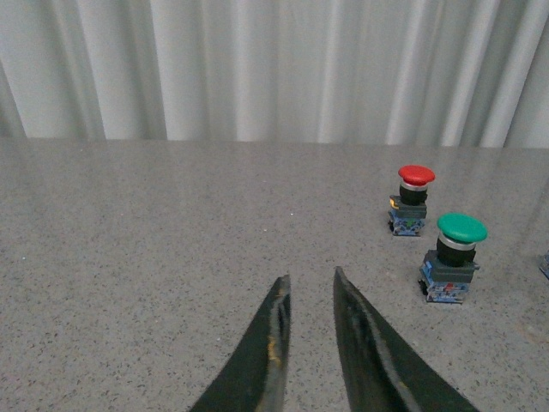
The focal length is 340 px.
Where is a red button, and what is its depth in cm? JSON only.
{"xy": [416, 175], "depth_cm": 36.1}
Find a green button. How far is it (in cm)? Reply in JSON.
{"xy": [461, 227], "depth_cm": 27.6}
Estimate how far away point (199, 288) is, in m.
0.31
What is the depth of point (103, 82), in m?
0.63
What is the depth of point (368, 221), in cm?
42.2
